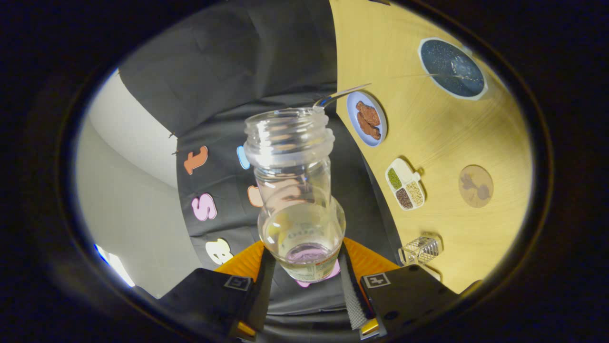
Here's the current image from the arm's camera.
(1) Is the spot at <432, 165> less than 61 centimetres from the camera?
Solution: yes
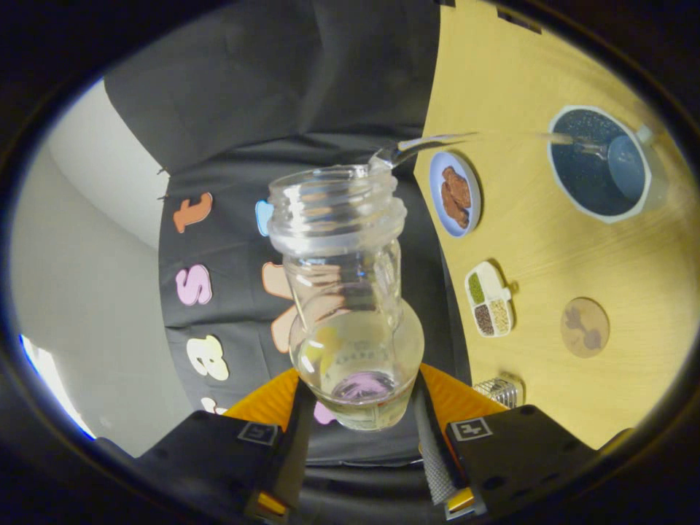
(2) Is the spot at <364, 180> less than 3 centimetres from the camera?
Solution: no
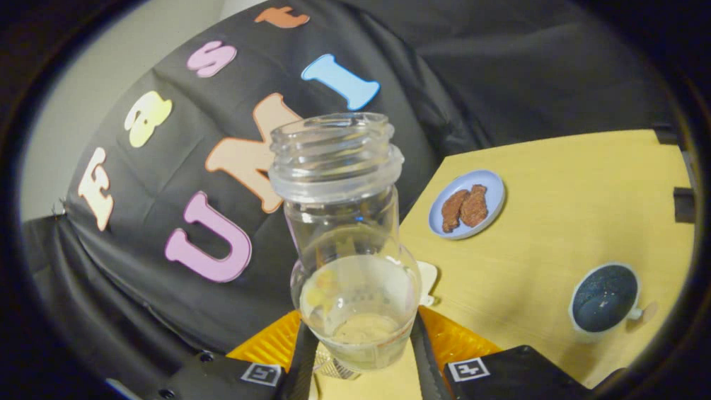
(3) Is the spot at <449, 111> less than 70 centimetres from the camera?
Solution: no
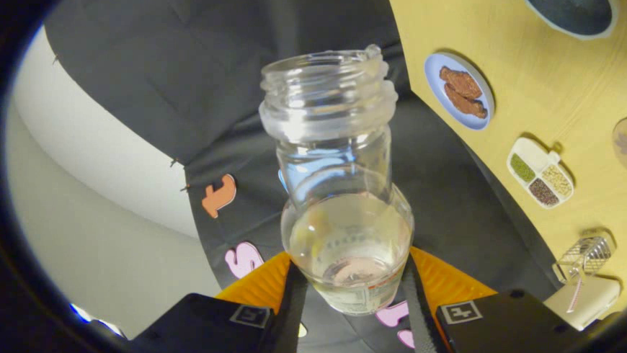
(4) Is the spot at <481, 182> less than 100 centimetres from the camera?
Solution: yes
